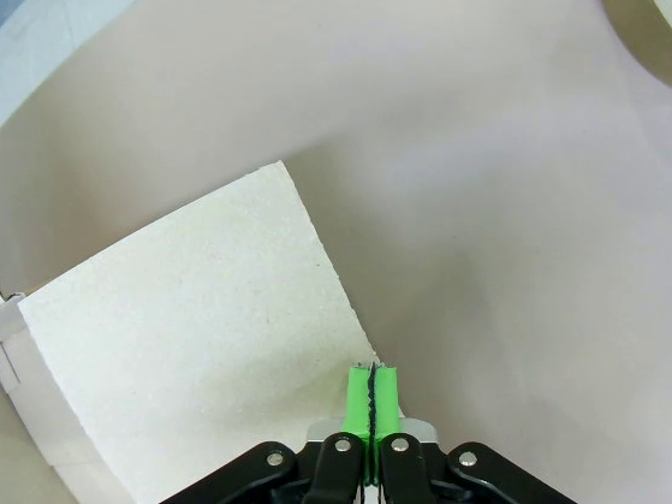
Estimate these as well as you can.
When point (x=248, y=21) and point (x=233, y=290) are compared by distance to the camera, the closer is point (x=233, y=290).
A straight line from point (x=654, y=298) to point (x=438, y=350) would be 127 millimetres long.
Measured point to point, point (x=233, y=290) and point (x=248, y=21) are 149 millimetres apart.
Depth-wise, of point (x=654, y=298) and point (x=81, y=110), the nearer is point (x=654, y=298).
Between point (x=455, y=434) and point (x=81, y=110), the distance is 305 millimetres.
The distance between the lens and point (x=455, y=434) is 232 millimetres.
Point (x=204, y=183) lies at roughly 229 millimetres from the camera.
